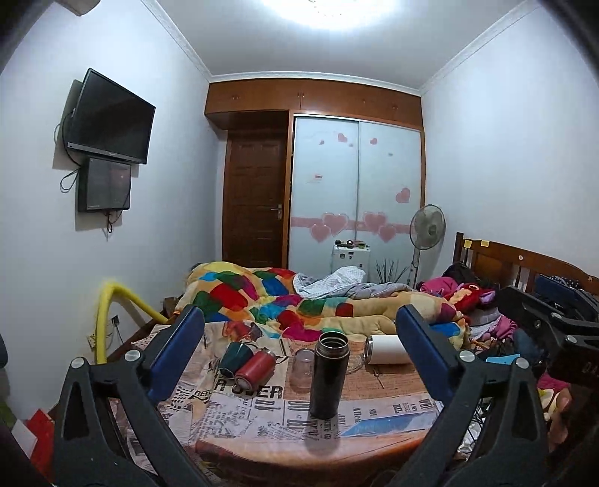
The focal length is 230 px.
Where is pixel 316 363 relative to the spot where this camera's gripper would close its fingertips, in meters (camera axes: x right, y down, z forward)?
(0.030, 0.178, 0.231)

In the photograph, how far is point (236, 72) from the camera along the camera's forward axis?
2109 millimetres

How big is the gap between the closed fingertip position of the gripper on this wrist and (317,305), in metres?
1.006

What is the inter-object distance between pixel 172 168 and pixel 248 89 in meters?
1.302

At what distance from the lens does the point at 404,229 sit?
7.978 feet

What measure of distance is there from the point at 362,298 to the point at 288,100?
2218 mm

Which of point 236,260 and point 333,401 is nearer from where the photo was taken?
point 333,401

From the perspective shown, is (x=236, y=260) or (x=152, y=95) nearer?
(x=152, y=95)

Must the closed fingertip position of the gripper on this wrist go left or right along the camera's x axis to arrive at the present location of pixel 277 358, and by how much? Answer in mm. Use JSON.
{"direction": "left", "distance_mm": 62}

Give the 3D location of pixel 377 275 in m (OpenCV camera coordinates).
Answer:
(0.867, 0.377, 2.470)

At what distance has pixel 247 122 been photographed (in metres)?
2.630

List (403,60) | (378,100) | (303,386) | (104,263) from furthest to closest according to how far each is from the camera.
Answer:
(378,100) → (403,60) → (104,263) → (303,386)

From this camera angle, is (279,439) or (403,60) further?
(403,60)

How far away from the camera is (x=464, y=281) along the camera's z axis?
1255mm

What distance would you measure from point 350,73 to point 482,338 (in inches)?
107.37

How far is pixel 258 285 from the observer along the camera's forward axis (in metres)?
1.233

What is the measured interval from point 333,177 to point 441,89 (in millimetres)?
1620

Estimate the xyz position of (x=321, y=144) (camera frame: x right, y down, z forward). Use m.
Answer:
(0.234, -1.055, 2.345)

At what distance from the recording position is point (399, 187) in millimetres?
2377

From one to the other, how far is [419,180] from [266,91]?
203.5 cm

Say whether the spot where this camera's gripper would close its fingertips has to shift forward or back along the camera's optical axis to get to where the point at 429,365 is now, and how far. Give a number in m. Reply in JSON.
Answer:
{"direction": "back", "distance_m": 0.053}

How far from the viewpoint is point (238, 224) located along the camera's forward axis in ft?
10.196

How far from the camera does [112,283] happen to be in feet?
3.473

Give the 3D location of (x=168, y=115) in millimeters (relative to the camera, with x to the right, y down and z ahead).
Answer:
(-1138, -1088, 1534)

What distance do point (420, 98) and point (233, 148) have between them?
2.607m

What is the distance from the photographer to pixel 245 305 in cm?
98.9

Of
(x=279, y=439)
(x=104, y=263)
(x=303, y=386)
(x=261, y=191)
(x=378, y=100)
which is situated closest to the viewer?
(x=279, y=439)
